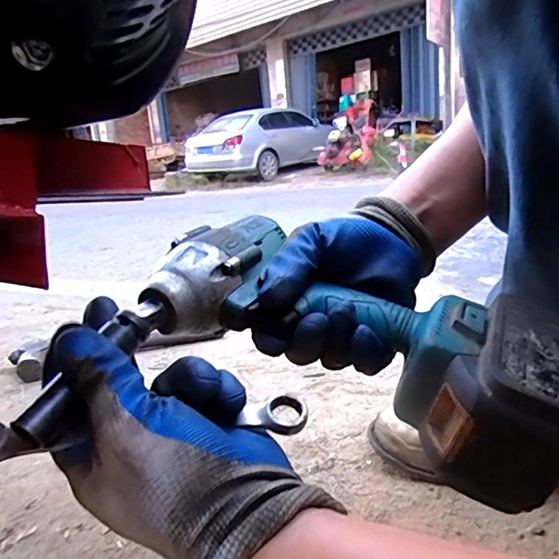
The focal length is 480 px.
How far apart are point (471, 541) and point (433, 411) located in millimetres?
174

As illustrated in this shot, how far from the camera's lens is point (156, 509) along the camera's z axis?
0.578ft

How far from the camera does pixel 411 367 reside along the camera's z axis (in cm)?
26.1

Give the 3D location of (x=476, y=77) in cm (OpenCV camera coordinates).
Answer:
(10.7, -11.0, 26.5)

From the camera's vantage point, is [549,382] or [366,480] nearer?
[549,382]

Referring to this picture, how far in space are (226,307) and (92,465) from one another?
0.12 metres

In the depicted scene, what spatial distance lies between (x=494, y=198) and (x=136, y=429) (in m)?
0.27

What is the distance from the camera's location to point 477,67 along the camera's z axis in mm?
259

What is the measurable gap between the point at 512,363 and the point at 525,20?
0.16m

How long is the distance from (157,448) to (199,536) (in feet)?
0.12

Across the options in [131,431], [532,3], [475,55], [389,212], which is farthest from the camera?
[389,212]

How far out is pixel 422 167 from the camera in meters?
0.35

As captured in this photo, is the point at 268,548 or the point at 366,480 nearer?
the point at 268,548

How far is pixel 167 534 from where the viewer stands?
175 mm

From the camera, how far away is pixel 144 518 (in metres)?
0.18

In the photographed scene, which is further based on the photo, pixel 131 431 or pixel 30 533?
pixel 30 533

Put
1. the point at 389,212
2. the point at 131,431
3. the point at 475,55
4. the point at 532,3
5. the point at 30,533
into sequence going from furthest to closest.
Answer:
the point at 30,533 > the point at 389,212 > the point at 475,55 > the point at 532,3 > the point at 131,431

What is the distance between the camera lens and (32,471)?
473 mm

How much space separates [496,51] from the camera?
24.1 centimetres

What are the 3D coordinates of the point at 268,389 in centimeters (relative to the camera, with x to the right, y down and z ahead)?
(-1.5, 15.2, 65.6)

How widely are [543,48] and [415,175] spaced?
13.4cm

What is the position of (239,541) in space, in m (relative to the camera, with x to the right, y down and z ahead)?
(-0.014, 0.090, 0.162)

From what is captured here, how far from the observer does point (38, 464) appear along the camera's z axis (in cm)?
48.2
